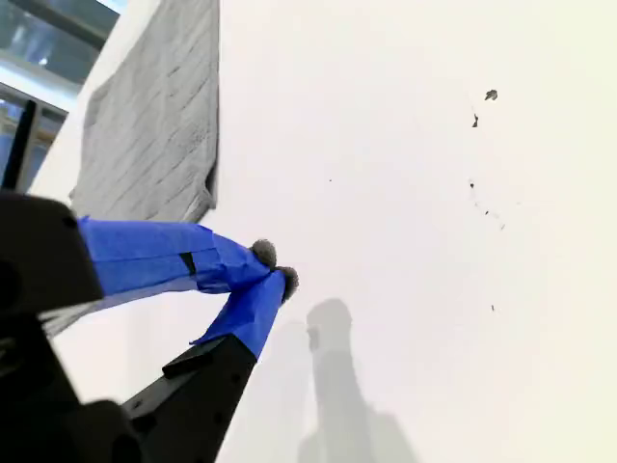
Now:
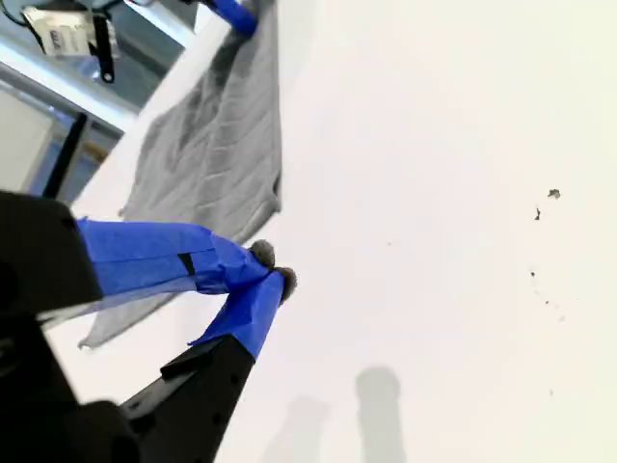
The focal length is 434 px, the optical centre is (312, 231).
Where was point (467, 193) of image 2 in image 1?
[402, 111]
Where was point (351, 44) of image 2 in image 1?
out of view
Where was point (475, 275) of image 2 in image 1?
[415, 196]
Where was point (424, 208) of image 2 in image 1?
[361, 135]
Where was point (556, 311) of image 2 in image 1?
[498, 220]
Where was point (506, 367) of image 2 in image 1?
[451, 288]
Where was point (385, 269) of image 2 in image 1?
[326, 207]
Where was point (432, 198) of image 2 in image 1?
[368, 123]
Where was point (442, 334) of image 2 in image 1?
[385, 264]
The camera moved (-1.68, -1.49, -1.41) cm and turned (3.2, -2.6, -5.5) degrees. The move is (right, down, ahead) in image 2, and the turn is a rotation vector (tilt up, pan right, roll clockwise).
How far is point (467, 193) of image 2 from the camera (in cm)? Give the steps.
In image 1: (402, 111)
Lens distortion: small
Without the rotation = (402, 111) rotated by (-3.2, 2.6, 5.5) degrees = (431, 146)
Disparity in y = 146 - 193 = -47 px
Pixels from centre = 146 - 231 = -85 px
Depth = (focal length * move down - pixels from centre * move ahead) / disparity = (434 * (-1.49) - (-85) * (-1.41)) / (-47) = (-646.66 - 119.85) / (-47) = -766.51 / (-47) = 16.3 cm
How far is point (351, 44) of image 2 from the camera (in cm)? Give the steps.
In image 1: out of view, so can't triangulate
Depth by eye ≈ 25.7 cm
